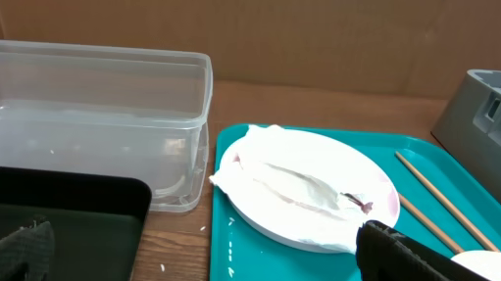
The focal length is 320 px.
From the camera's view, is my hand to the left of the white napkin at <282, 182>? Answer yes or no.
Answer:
yes
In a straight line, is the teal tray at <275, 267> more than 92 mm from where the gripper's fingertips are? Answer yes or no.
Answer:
yes
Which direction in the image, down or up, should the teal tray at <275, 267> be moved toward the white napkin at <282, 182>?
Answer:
up
